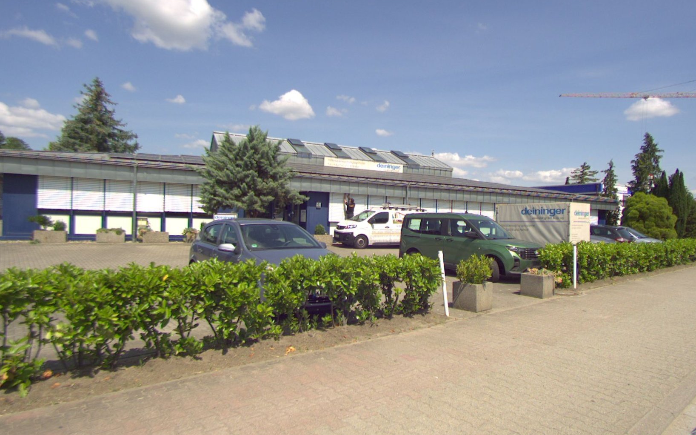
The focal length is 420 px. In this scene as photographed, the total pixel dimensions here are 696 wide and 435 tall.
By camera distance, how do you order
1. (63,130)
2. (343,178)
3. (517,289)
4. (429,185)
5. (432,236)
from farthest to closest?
(63,130) > (429,185) > (343,178) > (432,236) > (517,289)

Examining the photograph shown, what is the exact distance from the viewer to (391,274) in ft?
19.2

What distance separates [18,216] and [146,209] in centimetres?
449

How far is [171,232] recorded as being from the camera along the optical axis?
759 inches

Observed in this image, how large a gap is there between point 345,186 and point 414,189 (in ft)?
14.0

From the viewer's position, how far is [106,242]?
689 inches

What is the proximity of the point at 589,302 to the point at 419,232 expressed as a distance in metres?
5.64

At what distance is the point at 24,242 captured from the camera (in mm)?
16479

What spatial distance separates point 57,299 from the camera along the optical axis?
12.0 ft

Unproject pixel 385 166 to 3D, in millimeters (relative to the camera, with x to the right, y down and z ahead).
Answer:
(2882, -3738, 32161)

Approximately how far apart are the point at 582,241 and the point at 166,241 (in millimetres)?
15935

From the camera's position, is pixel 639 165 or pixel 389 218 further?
pixel 639 165

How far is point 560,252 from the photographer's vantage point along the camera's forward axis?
9503 mm

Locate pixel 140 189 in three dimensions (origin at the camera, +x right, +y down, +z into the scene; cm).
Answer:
(-896, -115, 1862)

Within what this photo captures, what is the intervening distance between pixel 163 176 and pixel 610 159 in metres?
34.1

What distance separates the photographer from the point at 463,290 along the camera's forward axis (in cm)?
714

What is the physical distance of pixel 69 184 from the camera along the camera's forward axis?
57.8ft

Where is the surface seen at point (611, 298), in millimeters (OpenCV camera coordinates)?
(5203, 1537, 8136)

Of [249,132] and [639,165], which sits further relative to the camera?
[639,165]

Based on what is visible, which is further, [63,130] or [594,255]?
[63,130]

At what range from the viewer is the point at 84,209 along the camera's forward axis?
706 inches

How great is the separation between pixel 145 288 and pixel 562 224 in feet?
39.7

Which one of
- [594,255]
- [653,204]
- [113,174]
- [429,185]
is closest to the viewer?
[594,255]
